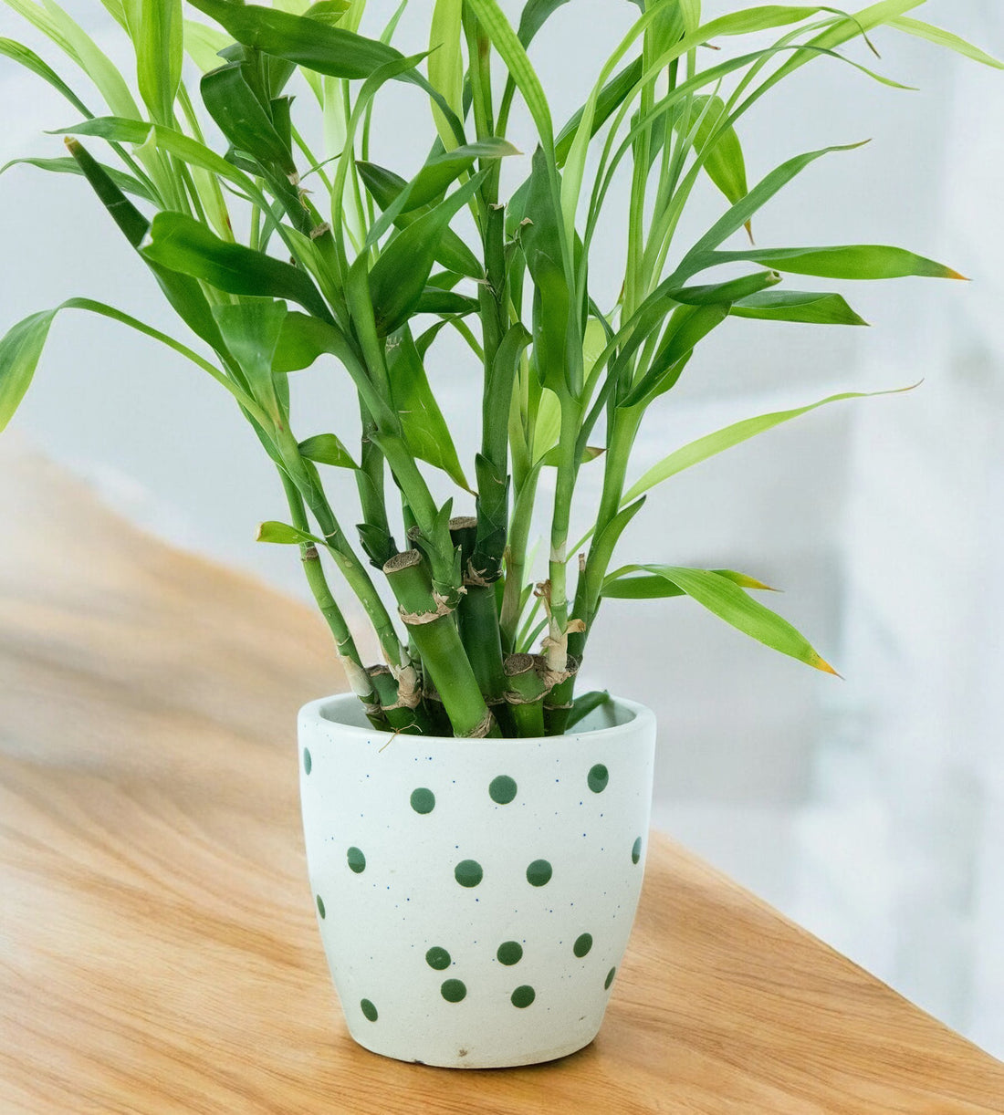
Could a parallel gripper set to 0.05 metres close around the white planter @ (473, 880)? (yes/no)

No

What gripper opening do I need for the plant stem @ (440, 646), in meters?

~0.014 metres

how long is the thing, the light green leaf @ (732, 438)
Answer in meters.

~0.113 metres

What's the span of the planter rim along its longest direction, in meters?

~0.133 metres

